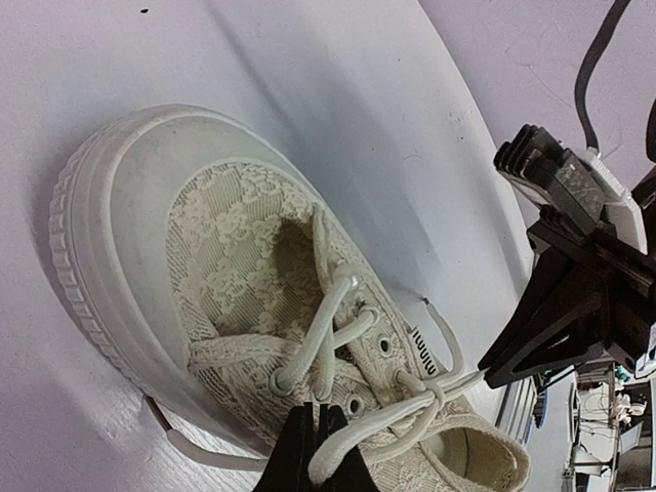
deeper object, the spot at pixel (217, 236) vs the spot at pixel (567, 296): the spot at pixel (567, 296)
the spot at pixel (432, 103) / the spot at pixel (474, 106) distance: 173mm
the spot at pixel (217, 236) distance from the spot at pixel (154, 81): 93mm
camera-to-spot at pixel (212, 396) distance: 84mm
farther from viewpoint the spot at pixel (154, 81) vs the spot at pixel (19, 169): the spot at pixel (154, 81)
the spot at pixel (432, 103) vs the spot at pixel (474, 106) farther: the spot at pixel (474, 106)
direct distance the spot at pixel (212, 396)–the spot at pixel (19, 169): 105mm
